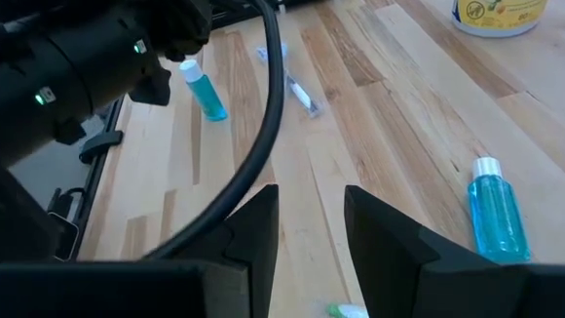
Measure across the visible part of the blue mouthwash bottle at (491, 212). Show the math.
Actual size ≈ 3.5 cm
Edges: (472, 217), (516, 206)
Size in pixels = √((516 - 472)² + (217 - 206)²) = 45 px
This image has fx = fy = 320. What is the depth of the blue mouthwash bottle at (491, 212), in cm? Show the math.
Depth = focal length · actual size / size in pixels = 320 · 3.5 / 45 = 24.9 cm
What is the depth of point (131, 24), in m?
0.18
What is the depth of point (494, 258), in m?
0.24
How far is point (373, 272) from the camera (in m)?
0.08
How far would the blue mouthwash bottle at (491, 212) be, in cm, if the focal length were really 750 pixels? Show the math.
Depth = focal length · actual size / size in pixels = 750 · 3.5 / 45 = 58.3 cm
